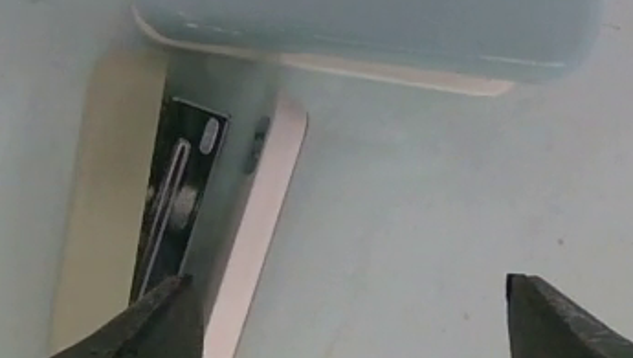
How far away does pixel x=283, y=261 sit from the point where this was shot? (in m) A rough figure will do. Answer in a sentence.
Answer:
In camera coordinates, pixel x=283, y=261 has a depth of 0.21 m.
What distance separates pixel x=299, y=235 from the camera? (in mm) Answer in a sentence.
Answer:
From the lens, pixel x=299, y=235 is about 214 mm away.
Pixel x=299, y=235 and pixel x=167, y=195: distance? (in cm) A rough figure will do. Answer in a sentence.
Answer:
The distance of pixel x=299, y=235 from pixel x=167, y=195 is about 4 cm.
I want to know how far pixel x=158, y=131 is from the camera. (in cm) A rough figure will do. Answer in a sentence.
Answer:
The depth of pixel x=158, y=131 is 20 cm.
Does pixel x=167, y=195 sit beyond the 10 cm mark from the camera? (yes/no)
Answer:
yes
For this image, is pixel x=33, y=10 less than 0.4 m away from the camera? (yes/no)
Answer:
yes
